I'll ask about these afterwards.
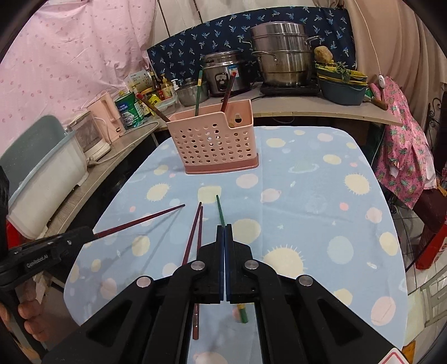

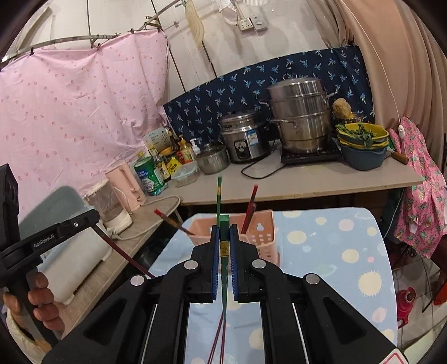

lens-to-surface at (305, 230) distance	44.8 centimetres
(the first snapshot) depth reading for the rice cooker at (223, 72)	75.5 centimetres
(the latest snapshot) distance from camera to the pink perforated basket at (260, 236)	39.5 centimetres
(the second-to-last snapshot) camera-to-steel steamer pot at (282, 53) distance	53.5 centimetres
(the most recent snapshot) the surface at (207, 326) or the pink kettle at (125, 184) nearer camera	the surface at (207, 326)
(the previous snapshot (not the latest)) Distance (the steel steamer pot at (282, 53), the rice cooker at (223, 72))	33.2 centimetres
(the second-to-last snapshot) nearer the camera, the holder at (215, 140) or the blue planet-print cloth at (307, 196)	the blue planet-print cloth
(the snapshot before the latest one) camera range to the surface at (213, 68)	75.2 centimetres
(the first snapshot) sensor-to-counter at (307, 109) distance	52.9 centimetres
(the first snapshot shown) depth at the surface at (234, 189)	35.4 centimetres
